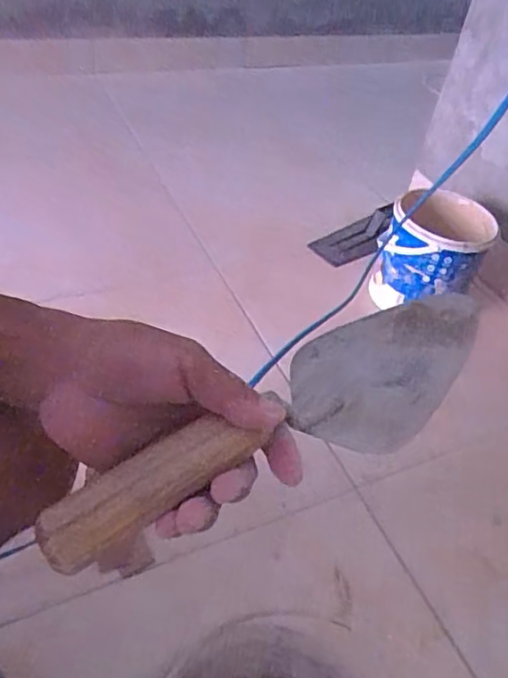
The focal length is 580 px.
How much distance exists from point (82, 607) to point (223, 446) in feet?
1.538

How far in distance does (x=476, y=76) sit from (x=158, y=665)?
1.004 metres

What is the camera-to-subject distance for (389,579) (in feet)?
2.320

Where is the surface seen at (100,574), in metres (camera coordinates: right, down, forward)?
(-0.171, 0.261, 0.671)

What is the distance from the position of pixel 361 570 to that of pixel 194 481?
1.603ft

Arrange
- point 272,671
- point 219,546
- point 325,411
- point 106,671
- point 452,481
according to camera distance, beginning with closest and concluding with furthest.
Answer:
point 325,411, point 272,671, point 106,671, point 219,546, point 452,481

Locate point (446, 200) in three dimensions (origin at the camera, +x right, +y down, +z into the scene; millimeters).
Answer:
(342, -247, 1017)

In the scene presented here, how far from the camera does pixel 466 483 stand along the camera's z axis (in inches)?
32.28

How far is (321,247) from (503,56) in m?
0.454

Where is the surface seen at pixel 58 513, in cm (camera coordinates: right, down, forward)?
(-9.2, 8.1, 28.0)

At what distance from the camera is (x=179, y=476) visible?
0.291 m

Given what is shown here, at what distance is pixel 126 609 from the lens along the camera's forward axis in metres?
0.664

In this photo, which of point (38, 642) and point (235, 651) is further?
point (38, 642)

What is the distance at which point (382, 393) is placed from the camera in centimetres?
35.5

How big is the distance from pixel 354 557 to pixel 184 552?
204 mm

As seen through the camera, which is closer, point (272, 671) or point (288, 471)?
point (288, 471)

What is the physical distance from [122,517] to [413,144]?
1.289 metres

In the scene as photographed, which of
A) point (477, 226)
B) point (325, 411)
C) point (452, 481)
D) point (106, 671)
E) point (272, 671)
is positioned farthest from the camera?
point (477, 226)

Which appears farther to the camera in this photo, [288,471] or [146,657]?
[146,657]

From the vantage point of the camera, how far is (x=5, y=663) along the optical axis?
0.607m

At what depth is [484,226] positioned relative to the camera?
102.1cm

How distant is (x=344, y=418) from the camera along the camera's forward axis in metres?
0.349

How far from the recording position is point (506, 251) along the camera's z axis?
1.026 m
